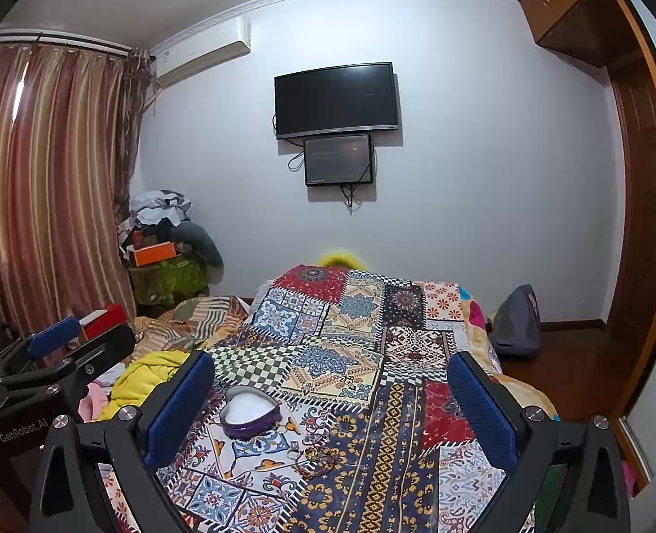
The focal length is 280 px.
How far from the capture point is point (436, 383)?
0.47 metres

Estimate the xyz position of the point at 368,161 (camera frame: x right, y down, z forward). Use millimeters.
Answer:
(225, -587, 1467)

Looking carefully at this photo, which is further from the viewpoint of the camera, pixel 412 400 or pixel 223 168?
pixel 223 168

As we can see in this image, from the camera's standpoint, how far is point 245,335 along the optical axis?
760 millimetres

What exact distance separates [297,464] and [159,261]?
63.42 inches

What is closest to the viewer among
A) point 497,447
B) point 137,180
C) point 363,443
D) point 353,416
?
point 497,447

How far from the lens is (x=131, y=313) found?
63.86 inches

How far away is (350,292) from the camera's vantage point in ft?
3.16

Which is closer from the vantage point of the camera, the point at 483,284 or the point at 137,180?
the point at 483,284

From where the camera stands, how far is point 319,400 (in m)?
0.44

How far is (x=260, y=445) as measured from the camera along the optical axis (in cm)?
35.0

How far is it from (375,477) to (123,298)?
1.98 m

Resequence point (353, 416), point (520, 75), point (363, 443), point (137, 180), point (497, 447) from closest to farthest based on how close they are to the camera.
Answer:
point (497, 447), point (363, 443), point (353, 416), point (520, 75), point (137, 180)

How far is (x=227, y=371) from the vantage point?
500mm

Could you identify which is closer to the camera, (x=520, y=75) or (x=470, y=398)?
(x=470, y=398)

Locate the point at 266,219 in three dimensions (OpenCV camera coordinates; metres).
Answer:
(-0.404, -0.309, 1.781)

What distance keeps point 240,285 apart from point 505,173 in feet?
6.34

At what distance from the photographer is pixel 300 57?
1423mm

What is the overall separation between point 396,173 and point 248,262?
1.14 metres

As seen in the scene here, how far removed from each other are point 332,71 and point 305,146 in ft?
1.68

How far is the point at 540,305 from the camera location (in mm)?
1479

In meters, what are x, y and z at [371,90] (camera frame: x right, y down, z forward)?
(0.248, -1.009, 1.344)

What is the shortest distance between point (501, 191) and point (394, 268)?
83.0cm
